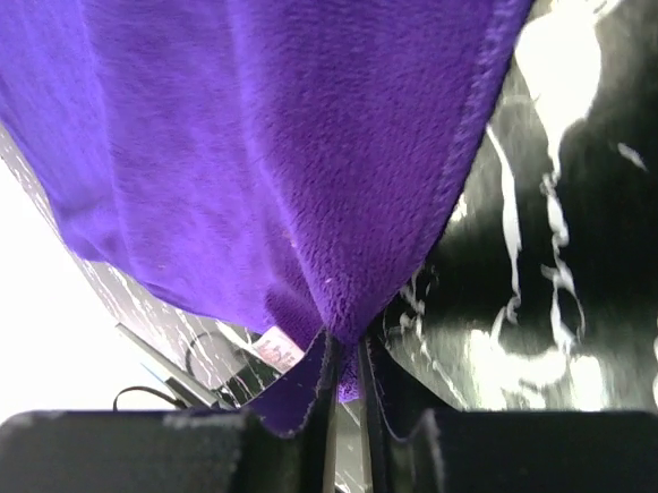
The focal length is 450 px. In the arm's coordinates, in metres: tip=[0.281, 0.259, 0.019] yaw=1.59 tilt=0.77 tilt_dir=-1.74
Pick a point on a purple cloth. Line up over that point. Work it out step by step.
Purple cloth: at (262, 158)
Going straight down, the gripper lands at: (369, 316)
Error right in the picture ≈ -0.030 m
Error up in the picture ≈ 0.056 m
Picture right, in the arm's axes = (cos(yaw), sin(yaw)) = (cos(1.59), sin(1.59)) = (-0.019, 1.000)
Picture up, in the arm's axes = (-sin(yaw), cos(yaw)) = (-1.000, -0.019)
Move = error right * picture right + error up * picture up = -0.030 * (-0.019, 1.000) + 0.056 * (-1.000, -0.019) = (-0.055, -0.031) m
New position = tip + move = (0.281, 0.259) + (-0.055, -0.031) = (0.226, 0.228) m
Distance to move = sqrt((-0.055)^2 + (-0.031)^2) = 0.063 m
Already lined up (within 0.02 m)? 0.063 >= 0.02, so no
